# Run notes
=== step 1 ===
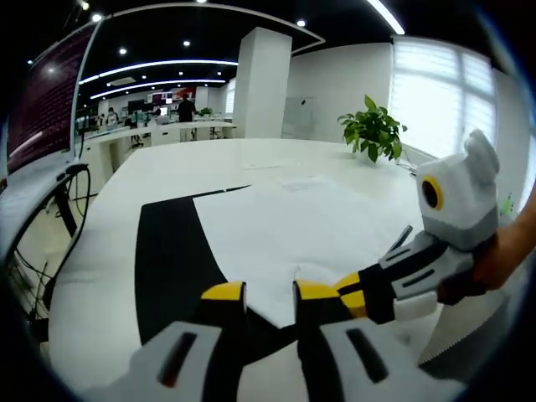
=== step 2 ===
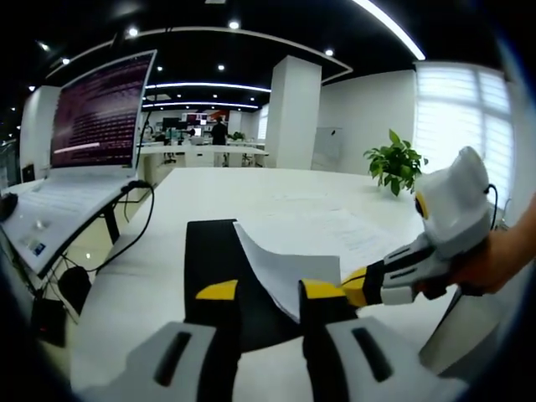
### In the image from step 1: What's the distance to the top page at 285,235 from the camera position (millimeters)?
about 252 mm

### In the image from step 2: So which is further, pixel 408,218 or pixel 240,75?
pixel 240,75

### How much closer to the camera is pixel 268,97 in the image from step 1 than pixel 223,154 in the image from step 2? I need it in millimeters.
2202 mm

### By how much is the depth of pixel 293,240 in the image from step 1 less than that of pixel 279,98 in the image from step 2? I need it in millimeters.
2475 mm

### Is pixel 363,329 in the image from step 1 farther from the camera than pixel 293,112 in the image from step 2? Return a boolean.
false

